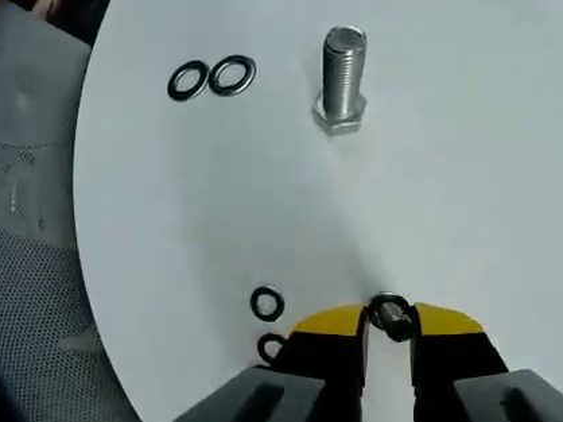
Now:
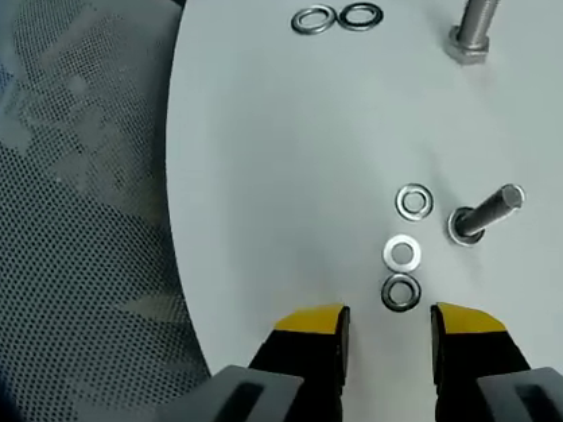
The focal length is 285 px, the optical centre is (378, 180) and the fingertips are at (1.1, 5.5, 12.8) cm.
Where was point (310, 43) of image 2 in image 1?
[180, 112]
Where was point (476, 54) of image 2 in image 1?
[345, 125]
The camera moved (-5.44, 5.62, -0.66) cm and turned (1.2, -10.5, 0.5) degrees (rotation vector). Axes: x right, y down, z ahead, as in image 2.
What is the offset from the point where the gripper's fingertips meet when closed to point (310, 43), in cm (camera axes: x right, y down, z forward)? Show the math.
Match in image 1: (180, 112)
Lens distortion: noticeable, but triangulation still works here
Without the rotation = (180, 112) rotated by (-1.2, 10.5, -0.5) degrees = (250, 126)
Shift in y = 126 - 43 = 83 px
Pixels from centre = 126 - 180 = -54 px
Depth = (focal length * move down - pixels from centre * move ahead) / shift = (285 * 5.62 - (-54) * (-0.66)) / 83 = (1601.7 - 35.64) / 83 = 1566.06 / 83 = 18.9 cm
Right of the camera: about -5.0 cm
Down from the camera: about -10.2 cm
From the fingertips = (right, down, depth) - fingertips = (-5.0, -10.2, 18.9) - (1.1, 5.5, 12.8) = (-6.1, -15.7, 6.1) cm
Between the fingers? no
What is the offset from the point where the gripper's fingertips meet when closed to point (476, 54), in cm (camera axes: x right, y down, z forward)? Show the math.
Match in image 1: (345, 125)
Lens distortion: too large to triangulate
Depth by eye: about 16.9 cm
Right of the camera: about 6.5 cm
Down from the camera: about -8.4 cm
From the fingertips = (right, down, depth) - fingertips = (6.5, -8.4, 16.9) - (1.1, 5.5, 12.8) = (5.4, -13.9, 4.1) cm
Between the fingers? no
